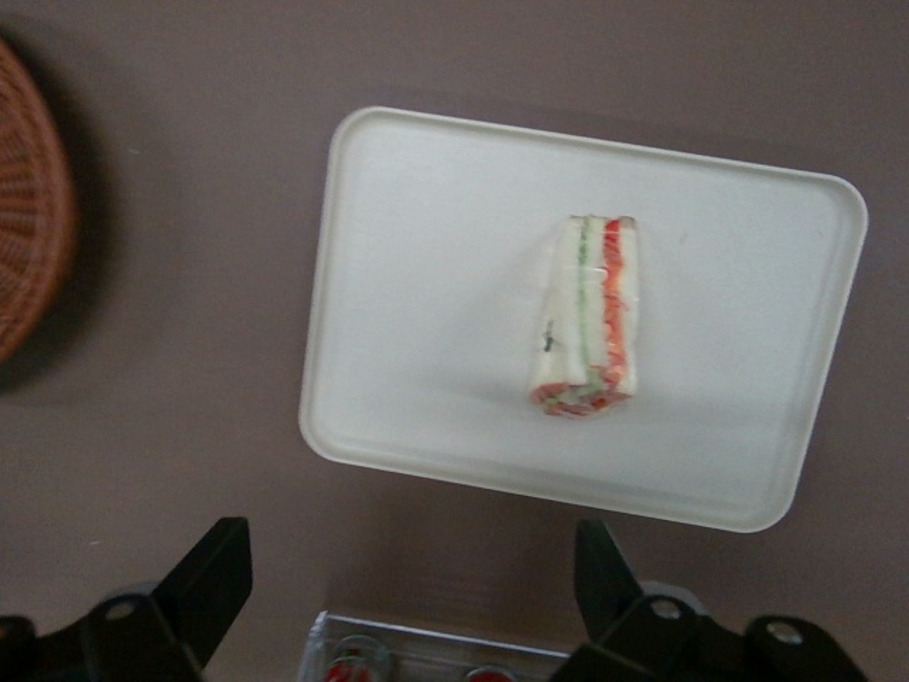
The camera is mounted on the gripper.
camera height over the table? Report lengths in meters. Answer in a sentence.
It's 0.414 metres up.
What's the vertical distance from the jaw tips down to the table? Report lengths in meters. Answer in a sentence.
The tips are 0.262 metres up.
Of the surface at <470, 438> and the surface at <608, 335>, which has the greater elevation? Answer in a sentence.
It's the surface at <608, 335>.
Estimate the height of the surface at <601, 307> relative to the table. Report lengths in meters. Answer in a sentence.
It's 0.065 metres up.
